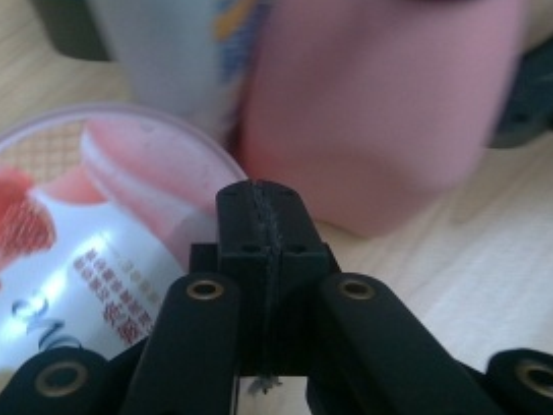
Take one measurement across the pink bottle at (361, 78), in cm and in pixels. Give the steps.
Real span ≈ 6.8 cm
Edge pixels: (255, 51), (499, 114)
Apparent span = √((499 − 255)² + (114 − 51)²) = 252 px
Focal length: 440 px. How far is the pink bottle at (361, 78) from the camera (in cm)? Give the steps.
Distance = focal length × real span ÷ apparent span = 440 × 6.8 ÷ 252 = 11.9 cm
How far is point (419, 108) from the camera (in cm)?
11.1
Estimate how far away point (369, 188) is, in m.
0.140
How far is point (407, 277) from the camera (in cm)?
17.5
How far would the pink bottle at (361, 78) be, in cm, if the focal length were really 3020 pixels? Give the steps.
Distance = focal length × real span ÷ apparent span = 3020 × 6.8 ÷ 252 = 81.5 cm
